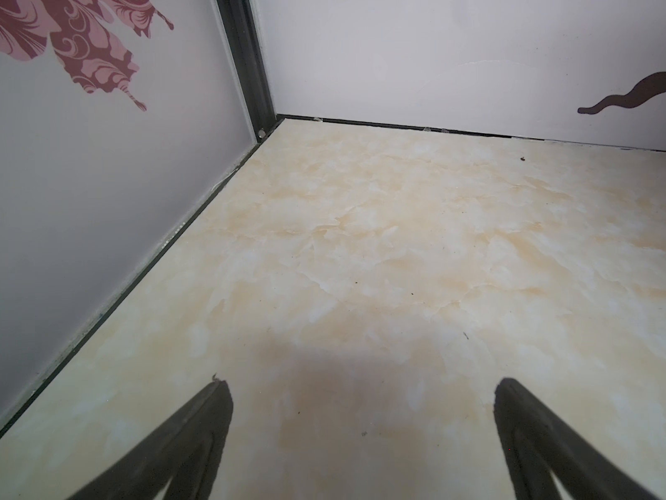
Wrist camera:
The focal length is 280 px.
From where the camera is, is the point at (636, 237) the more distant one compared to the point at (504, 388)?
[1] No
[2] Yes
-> [2] Yes
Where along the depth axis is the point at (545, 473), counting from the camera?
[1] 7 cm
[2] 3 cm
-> [1] 7 cm
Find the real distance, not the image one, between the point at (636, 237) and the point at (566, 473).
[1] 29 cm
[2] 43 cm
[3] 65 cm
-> [1] 29 cm
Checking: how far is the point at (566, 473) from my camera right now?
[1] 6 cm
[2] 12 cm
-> [1] 6 cm
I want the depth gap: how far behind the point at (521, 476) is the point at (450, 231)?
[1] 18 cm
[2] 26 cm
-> [1] 18 cm
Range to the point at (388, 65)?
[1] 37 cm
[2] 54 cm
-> [1] 37 cm
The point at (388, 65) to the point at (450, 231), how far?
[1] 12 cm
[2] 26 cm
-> [2] 26 cm
